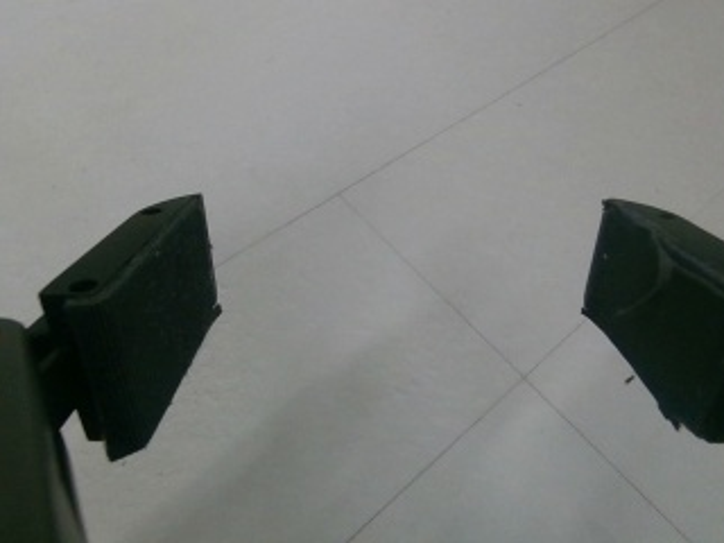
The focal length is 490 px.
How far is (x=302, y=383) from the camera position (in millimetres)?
148

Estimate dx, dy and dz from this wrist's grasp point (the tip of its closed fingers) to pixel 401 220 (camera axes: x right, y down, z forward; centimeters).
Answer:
(0.8, -1.4, 7.2)

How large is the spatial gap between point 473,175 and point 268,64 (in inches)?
4.28

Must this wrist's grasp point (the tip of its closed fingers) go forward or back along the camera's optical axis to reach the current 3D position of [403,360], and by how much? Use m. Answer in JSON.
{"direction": "forward", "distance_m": 0.045}

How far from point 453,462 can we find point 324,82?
166mm

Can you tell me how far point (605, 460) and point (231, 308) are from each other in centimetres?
12.1

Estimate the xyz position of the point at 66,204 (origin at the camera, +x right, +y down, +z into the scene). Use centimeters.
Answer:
(-10.8, -2.4, 18.0)

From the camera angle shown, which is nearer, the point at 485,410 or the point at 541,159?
the point at 485,410

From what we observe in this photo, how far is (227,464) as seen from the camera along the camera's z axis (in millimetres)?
135

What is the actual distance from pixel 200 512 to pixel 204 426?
0.073 feet

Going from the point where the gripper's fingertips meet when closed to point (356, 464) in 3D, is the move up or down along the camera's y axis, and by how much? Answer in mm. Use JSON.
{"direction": "down", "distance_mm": 58}

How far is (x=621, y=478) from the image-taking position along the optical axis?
0.444 ft

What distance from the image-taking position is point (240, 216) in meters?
0.179

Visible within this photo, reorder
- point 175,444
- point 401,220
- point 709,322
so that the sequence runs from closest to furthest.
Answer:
point 709,322 → point 175,444 → point 401,220

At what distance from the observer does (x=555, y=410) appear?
0.476 feet

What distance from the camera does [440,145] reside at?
0.658ft

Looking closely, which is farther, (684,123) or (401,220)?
(684,123)

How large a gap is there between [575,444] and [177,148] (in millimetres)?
177

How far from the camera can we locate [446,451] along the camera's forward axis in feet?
0.454

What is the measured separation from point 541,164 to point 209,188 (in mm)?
131

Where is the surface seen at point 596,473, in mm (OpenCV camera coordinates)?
(66, 57, 136)

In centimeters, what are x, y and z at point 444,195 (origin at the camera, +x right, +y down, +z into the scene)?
(3.1, -2.9, 18.7)

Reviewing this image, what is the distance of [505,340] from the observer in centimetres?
15.7

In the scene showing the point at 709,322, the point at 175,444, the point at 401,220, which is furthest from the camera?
the point at 401,220

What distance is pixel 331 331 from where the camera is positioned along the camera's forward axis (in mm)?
157

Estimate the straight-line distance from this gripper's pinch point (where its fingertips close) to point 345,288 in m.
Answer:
0.059

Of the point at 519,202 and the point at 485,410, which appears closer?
the point at 485,410
